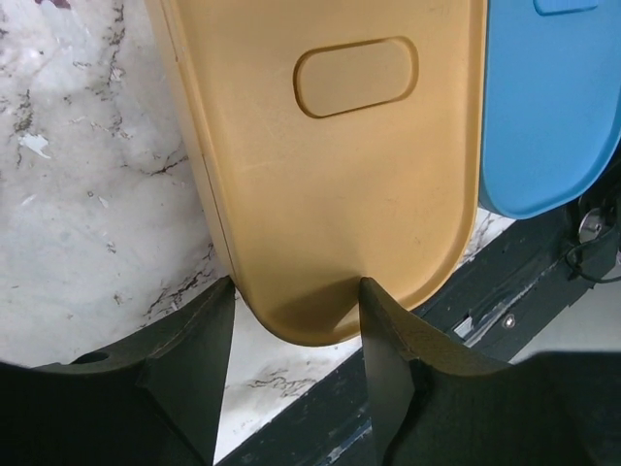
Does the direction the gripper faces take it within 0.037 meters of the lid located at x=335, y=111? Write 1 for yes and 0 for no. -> 0
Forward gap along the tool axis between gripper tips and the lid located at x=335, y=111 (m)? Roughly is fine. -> 0.03 meters
